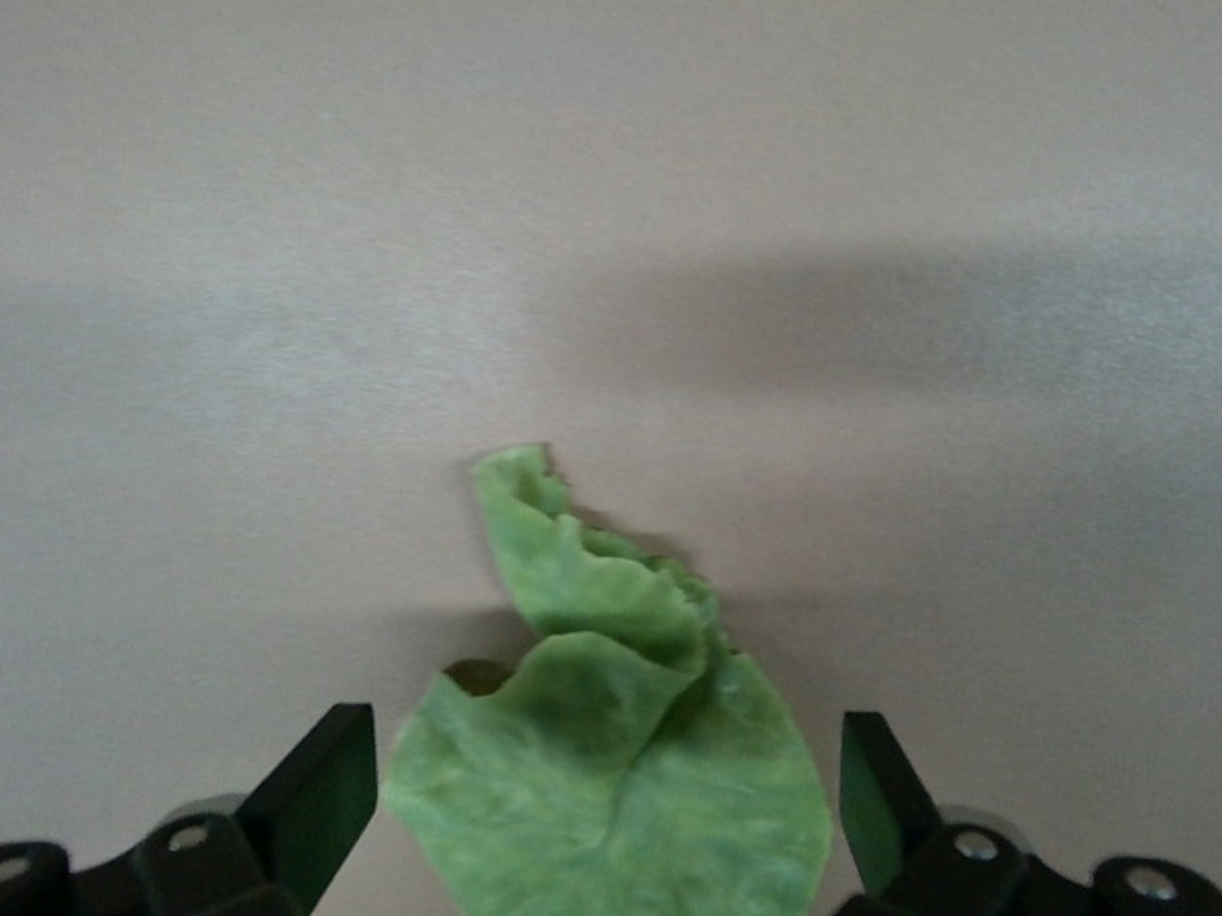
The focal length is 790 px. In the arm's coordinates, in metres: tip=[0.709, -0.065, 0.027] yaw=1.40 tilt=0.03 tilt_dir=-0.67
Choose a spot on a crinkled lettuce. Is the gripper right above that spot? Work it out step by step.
Crinkled lettuce: at (623, 782)
Going straight down, the gripper lands at: (614, 720)
Offset right in the image ≈ 0.000 m
Offset up in the image ≈ -0.023 m
Image right, in the arm's axes = (cos(yaw), sin(yaw)) = (cos(1.40), sin(1.40)) = (0.170, 0.985)
Image up, in the arm's axes = (-sin(yaw), cos(yaw)) = (-0.985, 0.170)
Move = offset right · image right + offset up · image up = 0.000 · (0.170, 0.985) + (-0.023) · (-0.985, 0.170) = (0.023, -0.004) m
New position = tip + move = (0.709, -0.065) + (0.023, -0.004) = (0.732, -0.069) m
Length of the move = √(0.023² + (-0.004)²) = 0.023 m
Lined up (within 0.02 m)? 0.023 ≥ 0.02, so no
